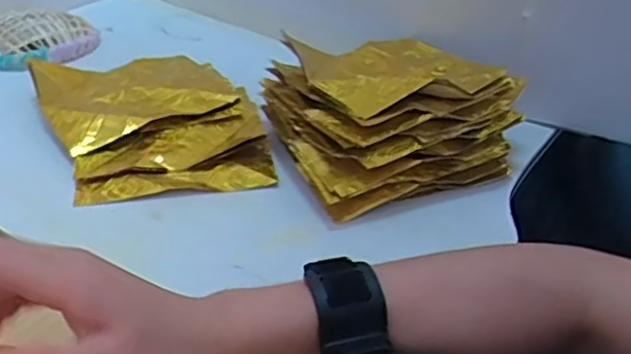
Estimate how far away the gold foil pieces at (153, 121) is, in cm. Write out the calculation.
Edge pixels: (54, 132), (259, 113)
Actual size ~ 17.5 cm
Size in the image = sqrt((259 - 54)**2 + (132 - 113)**2) = 206 px
Focal length ~ 660 px
Depth = focal length * actual size / size in the image = 660 * 17.5 / 206 = 56.1 cm
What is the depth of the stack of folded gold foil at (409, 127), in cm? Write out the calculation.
Edge pixels: (264, 113), (521, 115)
Actual size ~ 21.1 cm
Size in the image = sqrt((521 - 264)**2 + (115 - 113)**2) = 257 px
Depth = focal length * actual size / size in the image = 660 * 21.1 / 257 = 54.2 cm
